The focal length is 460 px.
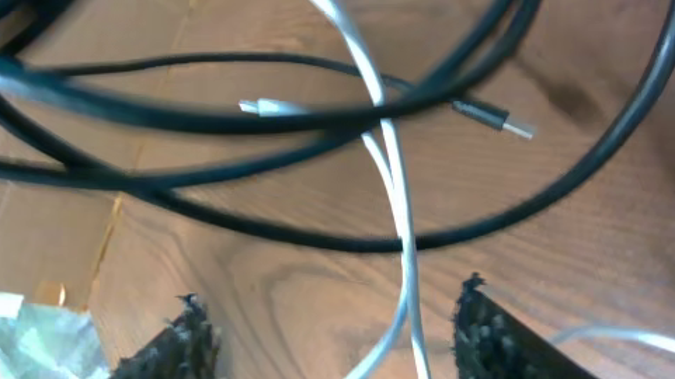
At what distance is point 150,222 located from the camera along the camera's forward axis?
2.147 ft

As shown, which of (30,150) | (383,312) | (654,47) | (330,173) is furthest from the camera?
(30,150)

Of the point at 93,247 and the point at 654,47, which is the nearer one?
the point at 654,47

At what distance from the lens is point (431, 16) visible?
0.300m

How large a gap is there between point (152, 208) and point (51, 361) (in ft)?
1.329

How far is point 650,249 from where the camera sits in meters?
0.170

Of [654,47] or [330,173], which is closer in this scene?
[654,47]

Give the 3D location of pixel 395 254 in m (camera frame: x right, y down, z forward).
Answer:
(0.033, 0.037, 0.264)

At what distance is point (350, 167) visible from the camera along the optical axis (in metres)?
0.323

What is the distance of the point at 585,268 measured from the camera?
0.608 feet

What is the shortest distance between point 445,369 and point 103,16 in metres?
0.820

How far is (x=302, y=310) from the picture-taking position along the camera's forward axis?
1.049 feet

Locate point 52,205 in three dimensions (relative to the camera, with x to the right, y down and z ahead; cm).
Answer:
(-49.9, 2.8, 77.5)

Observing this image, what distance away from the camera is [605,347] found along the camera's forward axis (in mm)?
173

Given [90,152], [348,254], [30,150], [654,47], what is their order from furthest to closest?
[90,152]
[30,150]
[348,254]
[654,47]

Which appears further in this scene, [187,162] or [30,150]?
[30,150]

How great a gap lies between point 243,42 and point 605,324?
508mm

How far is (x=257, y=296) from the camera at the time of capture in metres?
0.372

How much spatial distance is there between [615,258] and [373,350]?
12.6cm

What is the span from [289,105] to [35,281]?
651 millimetres

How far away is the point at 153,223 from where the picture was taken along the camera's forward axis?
0.646 meters

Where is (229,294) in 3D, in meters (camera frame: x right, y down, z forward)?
(-0.098, 0.094, 0.410)

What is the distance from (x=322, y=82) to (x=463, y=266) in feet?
0.713
